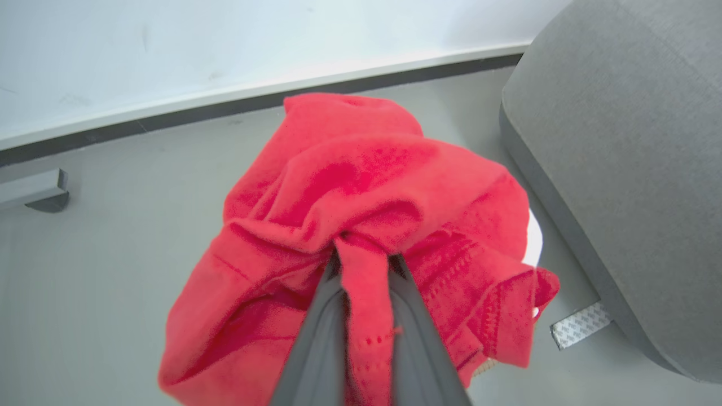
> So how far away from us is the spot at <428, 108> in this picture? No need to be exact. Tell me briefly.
67 centimetres.
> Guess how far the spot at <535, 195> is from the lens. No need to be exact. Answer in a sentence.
The spot at <535, 195> sits about 55 centimetres away.
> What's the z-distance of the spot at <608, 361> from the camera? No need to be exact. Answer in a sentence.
The camera is 46 centimetres from the spot at <608, 361>.
